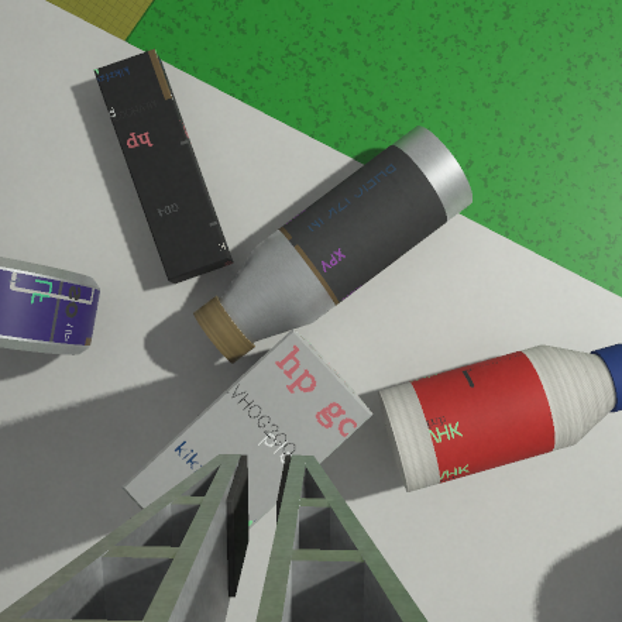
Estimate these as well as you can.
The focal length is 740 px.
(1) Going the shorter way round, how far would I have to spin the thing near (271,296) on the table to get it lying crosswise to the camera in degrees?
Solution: 37
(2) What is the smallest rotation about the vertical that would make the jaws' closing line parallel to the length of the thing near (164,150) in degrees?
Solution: 69
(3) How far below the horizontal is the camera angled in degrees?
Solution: 87
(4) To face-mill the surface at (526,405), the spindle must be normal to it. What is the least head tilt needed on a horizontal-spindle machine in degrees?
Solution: 84
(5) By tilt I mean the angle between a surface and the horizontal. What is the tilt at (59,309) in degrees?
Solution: 60
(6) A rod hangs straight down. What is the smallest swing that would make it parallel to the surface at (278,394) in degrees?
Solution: 90
